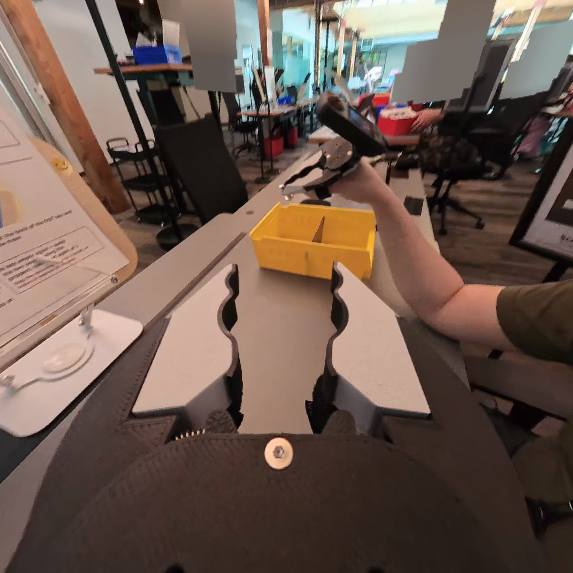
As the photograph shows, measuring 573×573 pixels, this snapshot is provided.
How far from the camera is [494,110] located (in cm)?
167.0

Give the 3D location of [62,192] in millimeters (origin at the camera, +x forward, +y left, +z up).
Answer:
(357, 333, 139)

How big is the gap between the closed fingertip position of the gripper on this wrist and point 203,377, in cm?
9.5

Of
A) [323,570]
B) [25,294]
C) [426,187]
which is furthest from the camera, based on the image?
[426,187]

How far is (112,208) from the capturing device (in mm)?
2686

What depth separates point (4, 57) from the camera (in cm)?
285.4

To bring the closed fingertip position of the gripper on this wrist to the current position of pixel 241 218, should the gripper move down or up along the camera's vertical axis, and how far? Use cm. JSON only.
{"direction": "up", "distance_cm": 24.1}

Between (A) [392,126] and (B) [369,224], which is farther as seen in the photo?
(A) [392,126]

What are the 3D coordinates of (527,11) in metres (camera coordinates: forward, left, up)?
(4.023, -4.033, 4.602)

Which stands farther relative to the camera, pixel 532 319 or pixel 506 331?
pixel 506 331

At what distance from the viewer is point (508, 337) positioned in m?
0.363

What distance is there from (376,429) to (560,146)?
0.835 m

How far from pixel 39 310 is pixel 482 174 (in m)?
2.513

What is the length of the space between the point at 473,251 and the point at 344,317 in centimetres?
232.8

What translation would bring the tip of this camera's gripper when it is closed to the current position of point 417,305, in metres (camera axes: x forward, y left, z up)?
(0.311, -0.253, -0.051)

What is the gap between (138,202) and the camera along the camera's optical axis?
298.3 centimetres

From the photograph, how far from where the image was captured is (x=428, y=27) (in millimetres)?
4664

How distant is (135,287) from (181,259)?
14.1 centimetres

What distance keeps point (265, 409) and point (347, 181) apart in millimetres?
392

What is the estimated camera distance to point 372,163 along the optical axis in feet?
4.709

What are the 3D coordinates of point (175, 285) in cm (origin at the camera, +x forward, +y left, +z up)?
(60.3, 27.7, 0.3)

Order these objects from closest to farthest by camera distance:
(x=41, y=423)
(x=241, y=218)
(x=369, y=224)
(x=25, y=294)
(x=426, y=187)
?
1. (x=25, y=294)
2. (x=41, y=423)
3. (x=369, y=224)
4. (x=241, y=218)
5. (x=426, y=187)

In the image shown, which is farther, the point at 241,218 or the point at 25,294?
the point at 241,218

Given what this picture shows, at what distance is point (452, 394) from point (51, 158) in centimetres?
52.8

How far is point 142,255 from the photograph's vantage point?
2.048 meters

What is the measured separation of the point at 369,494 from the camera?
44 mm

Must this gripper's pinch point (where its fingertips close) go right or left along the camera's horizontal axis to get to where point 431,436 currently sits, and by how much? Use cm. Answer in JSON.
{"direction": "right", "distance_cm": 3.5}
